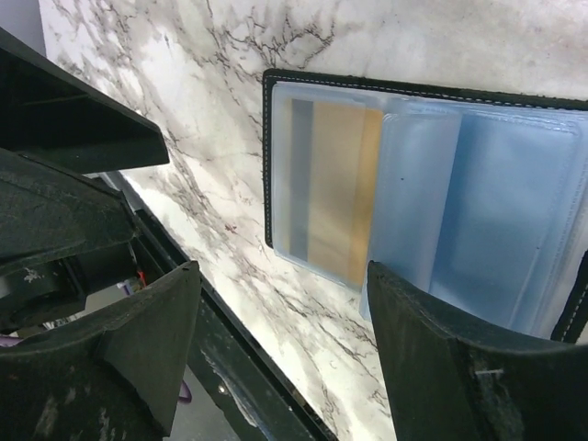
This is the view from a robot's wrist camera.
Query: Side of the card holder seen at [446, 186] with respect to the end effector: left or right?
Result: right
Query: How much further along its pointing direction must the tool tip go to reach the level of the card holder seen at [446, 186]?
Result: 14 mm
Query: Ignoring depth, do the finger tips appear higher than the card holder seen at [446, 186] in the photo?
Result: no
